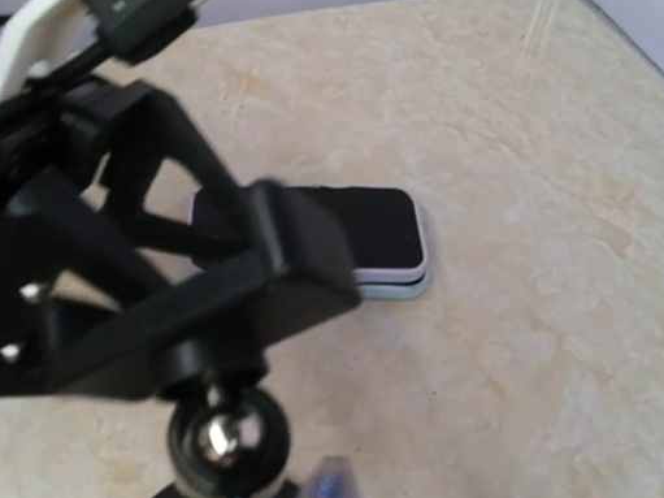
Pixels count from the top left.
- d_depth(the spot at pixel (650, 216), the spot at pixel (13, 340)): 32.9 cm
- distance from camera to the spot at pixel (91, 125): 20.5 cm
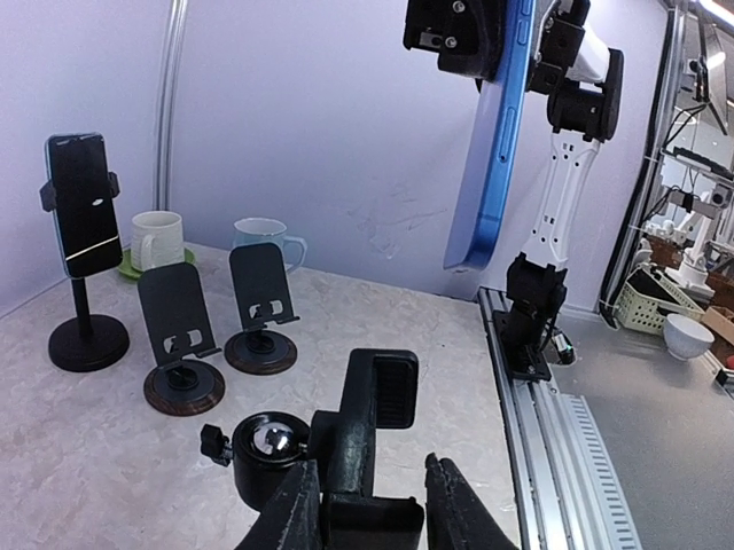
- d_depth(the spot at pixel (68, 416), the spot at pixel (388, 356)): 18.1 cm
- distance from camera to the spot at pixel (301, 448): 11.7 cm
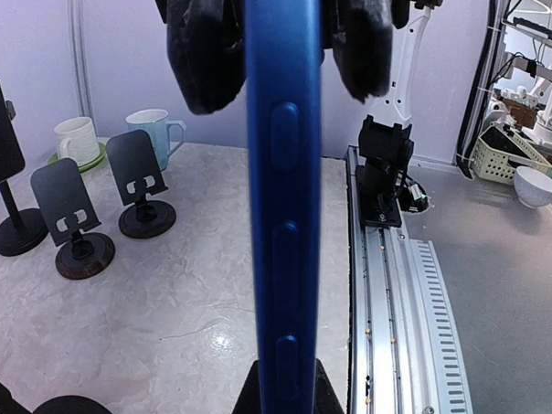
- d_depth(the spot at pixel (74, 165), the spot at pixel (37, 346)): 8.2 cm
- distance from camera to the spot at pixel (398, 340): 32.3 cm
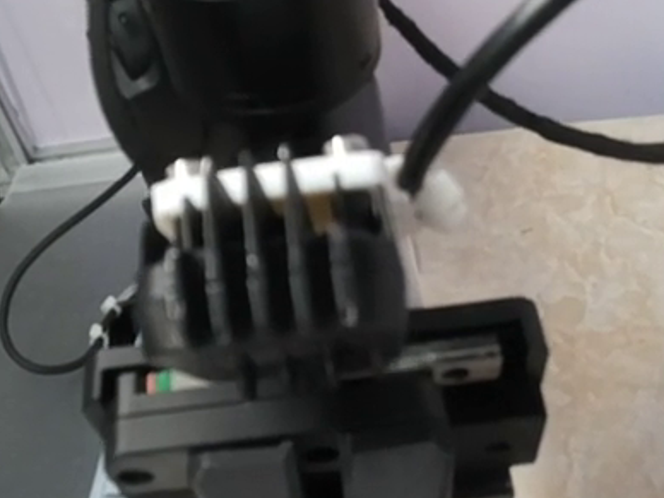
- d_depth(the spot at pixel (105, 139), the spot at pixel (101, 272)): 11.5 cm
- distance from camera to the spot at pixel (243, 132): 21.3 cm
